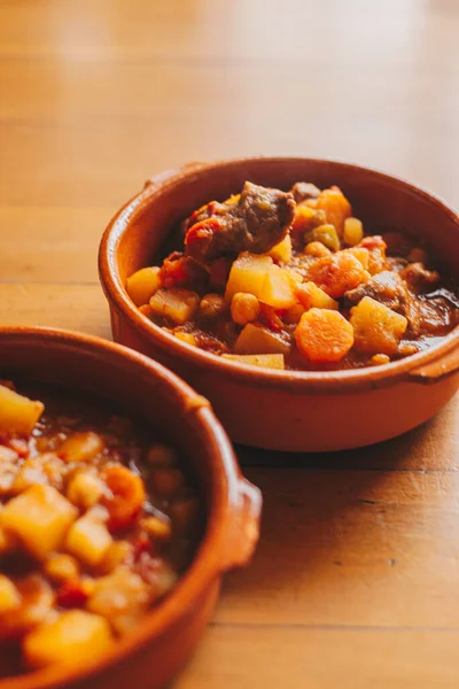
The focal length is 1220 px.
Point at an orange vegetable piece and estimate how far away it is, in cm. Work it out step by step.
Location: (123, 496)
Opposite edges: (121, 528), (123, 466)
Size in the image = √((123 - 121)² + (528 - 466)²) = 62 px
Real size ≈ 2.3 cm
Depth = focal length × real size / size in the image = 1220 × 2.3 / 62 = 45.3 cm
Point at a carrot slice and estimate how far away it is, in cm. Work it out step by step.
Location: (324, 335)
Opposite edges: (296, 327), (352, 343)
Size in the image = √((352 - 296)² + (343 - 327)²) = 58 px
Real size ≈ 2.5 cm
Depth = focal length × real size / size in the image = 1220 × 2.5 / 58 = 52.6 cm
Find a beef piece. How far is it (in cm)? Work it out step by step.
Location: (241, 224)
Opposite edges: (185, 246), (294, 202)
Size in the image = √((294 - 185)² + (246 - 202)²) = 118 px
Real size ≈ 5.3 cm
Depth = focal length × real size / size in the image = 1220 × 5.3 / 118 = 54.8 cm
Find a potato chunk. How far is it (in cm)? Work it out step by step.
Location: (68, 640)
Opposite edges: (24, 651), (109, 628)
Size in the image = √((109 - 24)² + (651 - 628)²) = 88 px
Real size ≈ 2.9 cm
Depth = focal length × real size / size in the image = 1220 × 2.9 / 88 = 40.2 cm
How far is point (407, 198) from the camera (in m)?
0.62
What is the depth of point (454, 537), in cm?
50.4
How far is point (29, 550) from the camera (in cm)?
43.4
